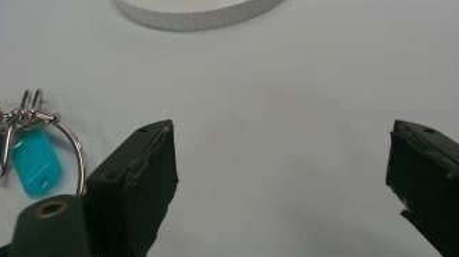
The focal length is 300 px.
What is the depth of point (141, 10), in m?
0.23
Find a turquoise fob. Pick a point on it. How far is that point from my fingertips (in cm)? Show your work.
Where the fingertips would meet: pixel (279, 143), depth ≈ 11.2 cm
Turquoise fob: pixel (35, 160), depth ≈ 15.9 cm
Forward = object depth - fingertip depth = 15.9 - 11.2 = 4.7 cm
Right of the fingertips ≈ -12.6 cm
Down from the fingertips ≈ 1.2 cm
Distance = √(forward² + right² + down²) = √(4.7² + (-12.6)² + 1.2²) = 13.5 cm
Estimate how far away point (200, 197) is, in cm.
14.8
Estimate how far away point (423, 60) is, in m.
0.19
